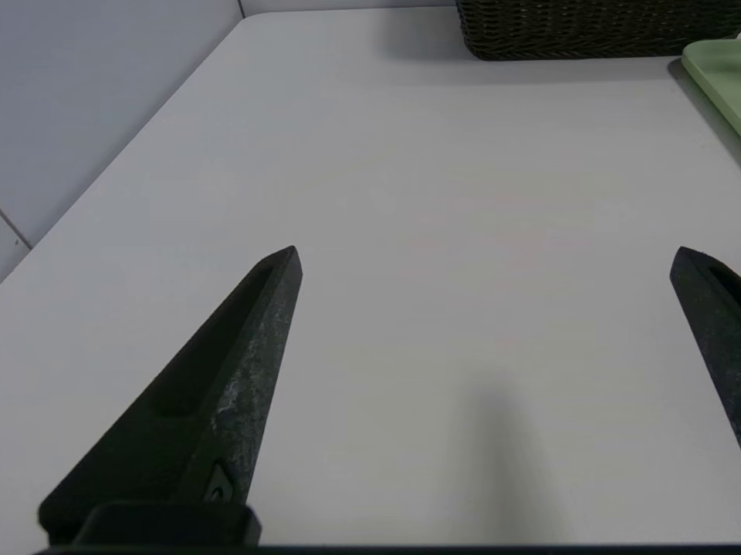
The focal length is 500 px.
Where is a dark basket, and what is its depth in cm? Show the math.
Pixel: (516, 29)
Edges: (462, 30), (740, 30)
Size in pixels = 740 − 462 = 278 px
Physical size ≈ 23.1 cm
Distance from the camera = focal length × physical size / size in pixels = 500 × 23.1 / 278 = 41.5 cm
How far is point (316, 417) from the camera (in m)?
0.201
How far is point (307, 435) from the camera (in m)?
0.196
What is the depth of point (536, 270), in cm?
25.3
